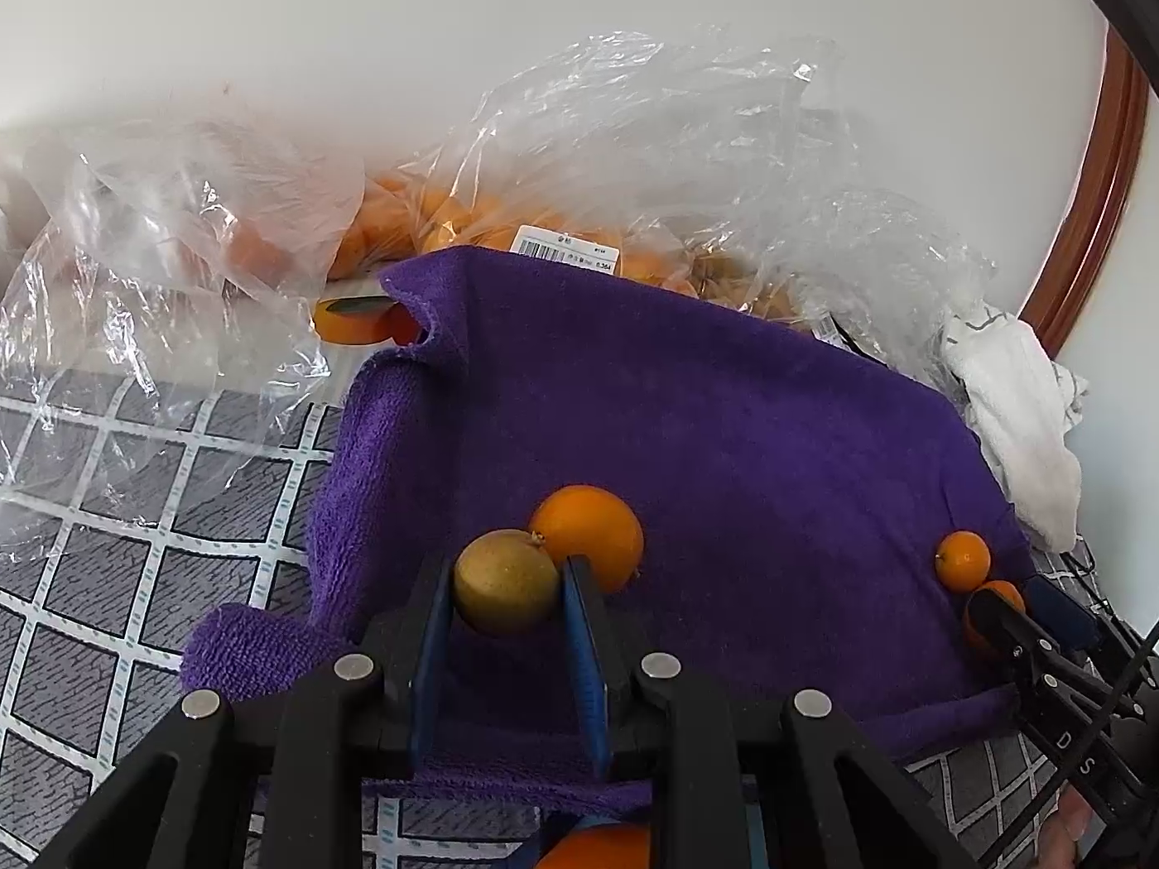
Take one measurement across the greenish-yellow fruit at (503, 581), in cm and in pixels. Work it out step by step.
Actual size ≈ 2.3 cm
Edge pixels: (481, 536), (526, 628)
Size in the image = √((526 − 481)² + (628 − 536)²) = 102 px
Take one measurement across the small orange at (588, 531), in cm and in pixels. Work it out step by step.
Actual size ≈ 3.4 cm
Edge pixels: (540, 505), (640, 560)
Size in the image = √((640 − 540)² + (560 − 505)²) = 114 px
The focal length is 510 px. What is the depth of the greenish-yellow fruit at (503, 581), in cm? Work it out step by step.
Depth = focal length × actual size / size in the image = 510 × 2.3 / 102 = 11.5 cm
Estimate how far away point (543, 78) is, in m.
0.240
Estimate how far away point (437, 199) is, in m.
0.266
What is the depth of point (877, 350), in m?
0.268
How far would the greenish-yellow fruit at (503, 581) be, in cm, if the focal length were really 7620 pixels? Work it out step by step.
Depth = focal length × actual size / size in the image = 7620 × 2.3 / 102 = 171.8 cm
